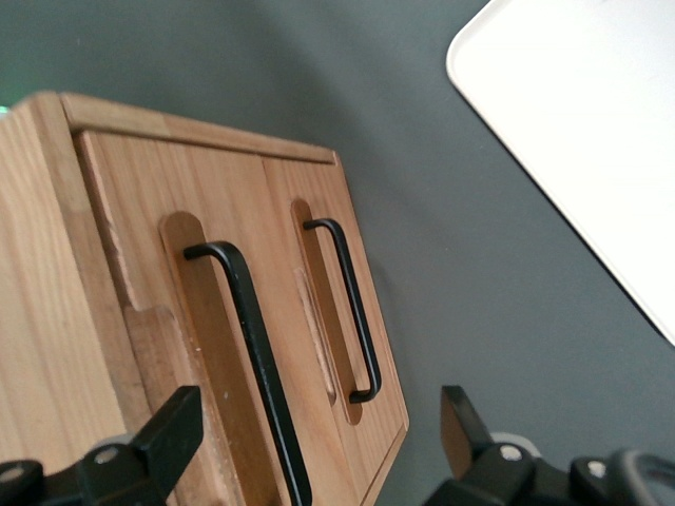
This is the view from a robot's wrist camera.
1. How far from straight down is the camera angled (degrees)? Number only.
26
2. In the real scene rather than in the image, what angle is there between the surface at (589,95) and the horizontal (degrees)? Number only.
0
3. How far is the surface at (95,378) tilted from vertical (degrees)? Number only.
87
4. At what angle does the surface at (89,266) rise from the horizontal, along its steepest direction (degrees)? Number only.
88
